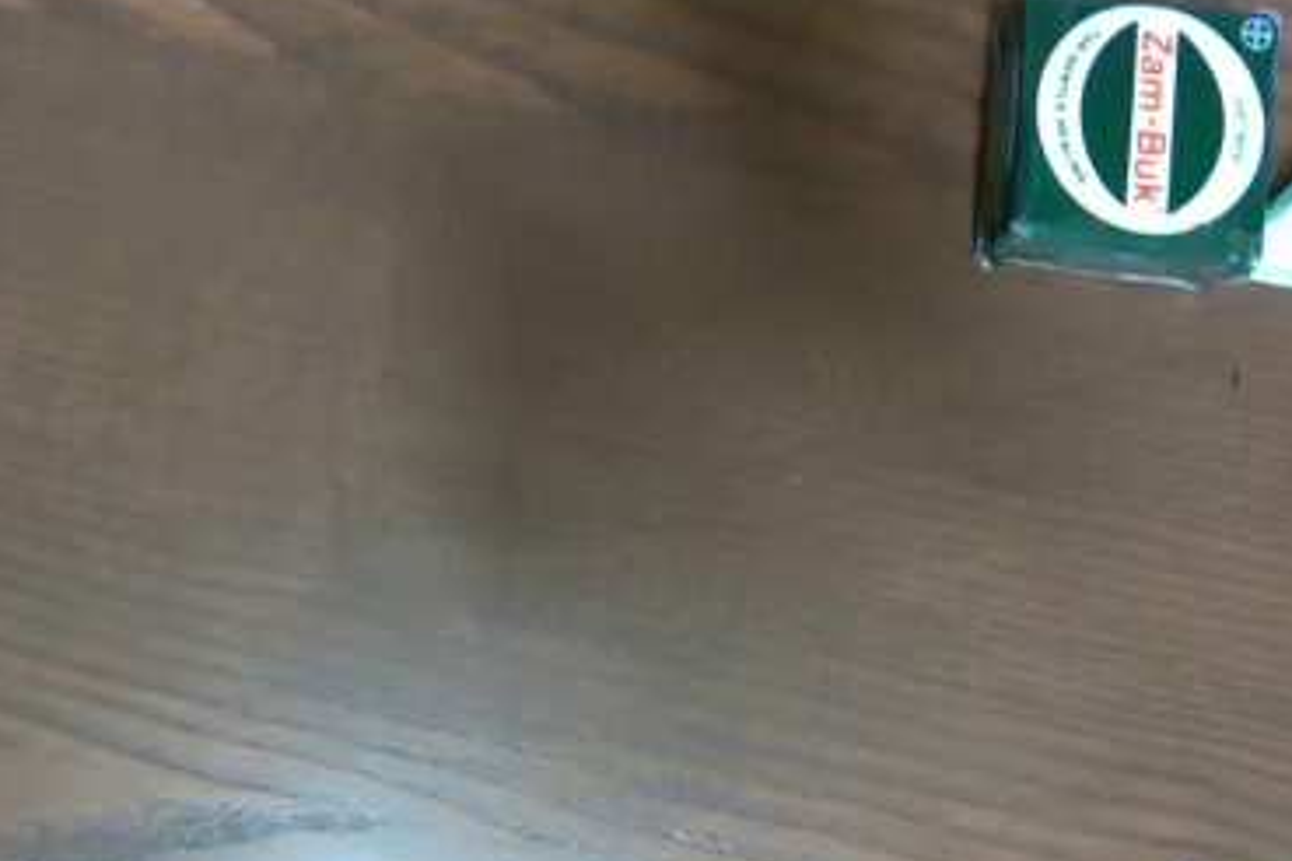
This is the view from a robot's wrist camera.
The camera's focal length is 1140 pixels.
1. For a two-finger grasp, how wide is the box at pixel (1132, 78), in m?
Approximately 0.064 m.
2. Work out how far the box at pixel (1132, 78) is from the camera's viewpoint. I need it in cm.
Maybe 26.2 cm.
